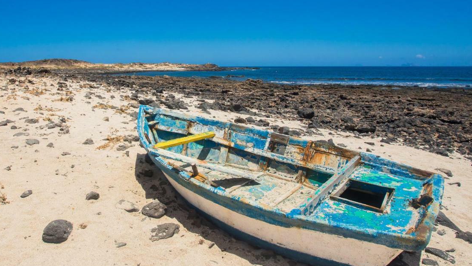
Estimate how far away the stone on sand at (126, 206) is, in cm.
471.5
